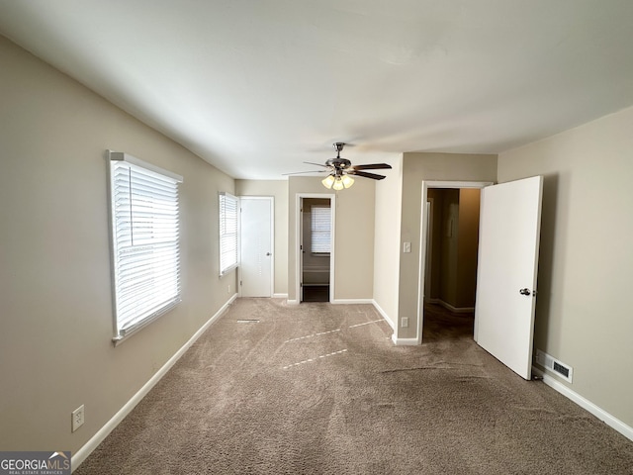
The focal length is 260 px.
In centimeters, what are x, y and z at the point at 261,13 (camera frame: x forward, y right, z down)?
(106, -23, -93)

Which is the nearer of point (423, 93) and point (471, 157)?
point (423, 93)

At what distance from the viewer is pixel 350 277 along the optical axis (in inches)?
191

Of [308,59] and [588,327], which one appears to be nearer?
[308,59]

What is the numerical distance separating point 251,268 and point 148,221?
311 centimetres

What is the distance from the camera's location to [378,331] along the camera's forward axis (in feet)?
12.1

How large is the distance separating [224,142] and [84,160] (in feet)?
4.34

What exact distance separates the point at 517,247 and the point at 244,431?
300 cm

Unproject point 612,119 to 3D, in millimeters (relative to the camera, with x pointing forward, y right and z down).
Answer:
(1988, 2300, -918)

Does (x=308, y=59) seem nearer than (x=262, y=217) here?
Yes

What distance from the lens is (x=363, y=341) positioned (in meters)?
3.35

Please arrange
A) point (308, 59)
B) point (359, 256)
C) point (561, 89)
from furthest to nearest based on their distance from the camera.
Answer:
point (359, 256) > point (561, 89) > point (308, 59)

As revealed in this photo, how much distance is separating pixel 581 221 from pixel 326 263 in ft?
15.9

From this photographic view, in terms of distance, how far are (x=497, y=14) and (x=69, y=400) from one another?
2.97 m

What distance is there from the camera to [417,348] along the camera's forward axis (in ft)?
10.4

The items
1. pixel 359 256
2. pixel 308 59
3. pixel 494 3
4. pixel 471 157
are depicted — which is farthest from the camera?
pixel 359 256

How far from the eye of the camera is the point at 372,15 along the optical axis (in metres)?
1.07

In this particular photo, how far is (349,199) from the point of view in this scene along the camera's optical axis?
474 centimetres

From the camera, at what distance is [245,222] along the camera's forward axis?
5172 mm

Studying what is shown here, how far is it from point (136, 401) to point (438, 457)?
7.70 ft

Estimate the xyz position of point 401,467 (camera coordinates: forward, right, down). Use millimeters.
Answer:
(1601, 529, 1438)

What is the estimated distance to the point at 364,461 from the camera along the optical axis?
164 centimetres

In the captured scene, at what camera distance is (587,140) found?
7.09 feet
